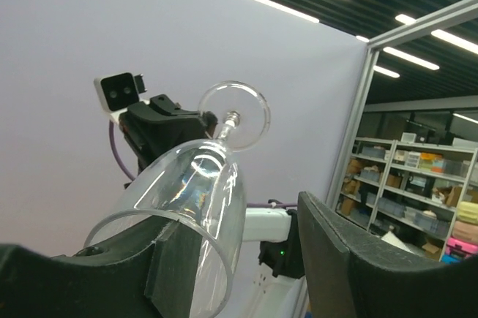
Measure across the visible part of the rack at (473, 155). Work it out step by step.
Physical size ≈ 112.9 cm
Edge pixels: (414, 228), (426, 144)
Size in pixels = √((426 − 414)² + (228 − 144)²) = 85 px
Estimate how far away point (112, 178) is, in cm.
80.2
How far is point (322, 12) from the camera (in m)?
3.22
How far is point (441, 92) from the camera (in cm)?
448.5
